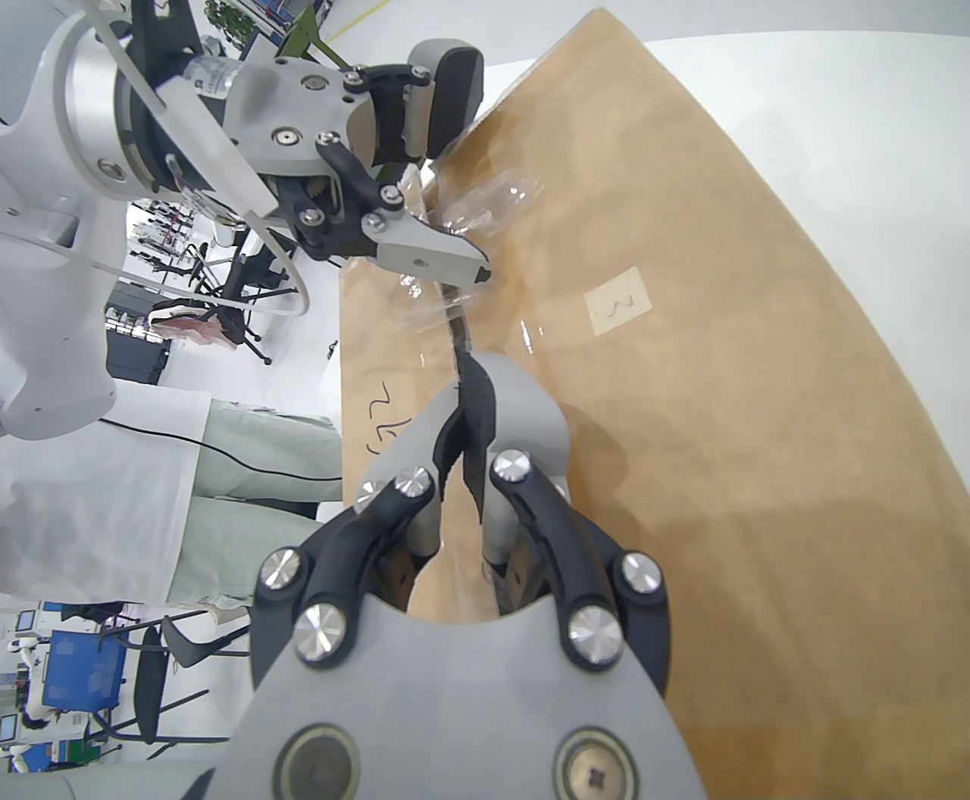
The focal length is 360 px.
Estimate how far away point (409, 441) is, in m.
0.10
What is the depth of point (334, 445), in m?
0.80
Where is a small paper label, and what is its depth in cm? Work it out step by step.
Pixel: (621, 298)
Edges: (588, 314), (644, 287)
Apparent size = sqrt((644 - 588)**2 + (314 - 287)**2) = 62 px
Actual size ~ 2.0 cm
Distance = focal length * actual size / apparent size = 360 * 2.0 / 62 = 11.6 cm
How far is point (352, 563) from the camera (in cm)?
6.7
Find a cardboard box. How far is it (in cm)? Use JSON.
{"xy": [752, 440], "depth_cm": 8.9}
